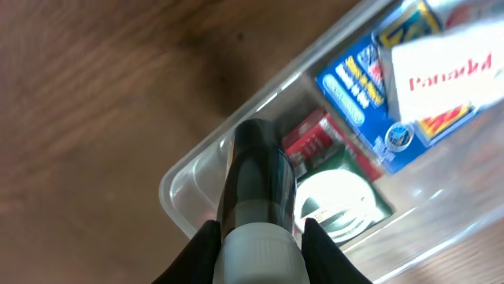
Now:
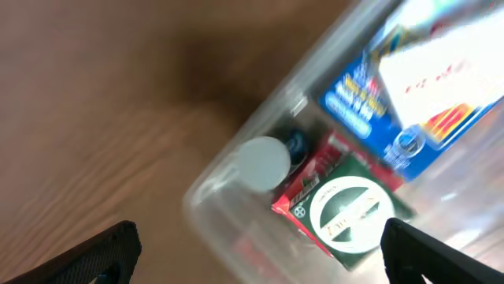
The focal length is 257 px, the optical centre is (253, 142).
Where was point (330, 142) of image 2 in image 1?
[321, 125]
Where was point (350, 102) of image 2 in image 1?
[348, 85]
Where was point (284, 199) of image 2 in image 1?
hidden
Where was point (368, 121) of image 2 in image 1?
[363, 109]
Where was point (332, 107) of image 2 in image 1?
[329, 87]
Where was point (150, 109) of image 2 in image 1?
[111, 48]
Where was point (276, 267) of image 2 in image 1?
hidden
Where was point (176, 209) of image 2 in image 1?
[138, 167]
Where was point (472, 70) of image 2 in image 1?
[483, 76]
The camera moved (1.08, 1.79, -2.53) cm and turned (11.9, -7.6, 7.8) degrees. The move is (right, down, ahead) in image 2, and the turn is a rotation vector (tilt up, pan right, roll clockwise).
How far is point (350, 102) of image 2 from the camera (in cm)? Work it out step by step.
Match in image 1: (348, 85)
Lens distortion: small
Corrected for the turn = (348, 85) rotated by (-11.9, 7.6, -7.8) degrees = (380, 123)
Parallax in x = 380 − 350 = 30 px
Pixels from centre = 380 − 253 = 127 px
Depth = (focal length × move right − pixels from centre × move ahead) / parallax = (257 × 1.08 − 127 × (-2.53)) / 30 = (277.56 − (-321.31)) / 30 = 598.87 / 30 = 20.0 cm
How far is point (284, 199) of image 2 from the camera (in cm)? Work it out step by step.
Match in image 1: hidden, so can't triangulate
Depth by eye ≈ 21.5 cm
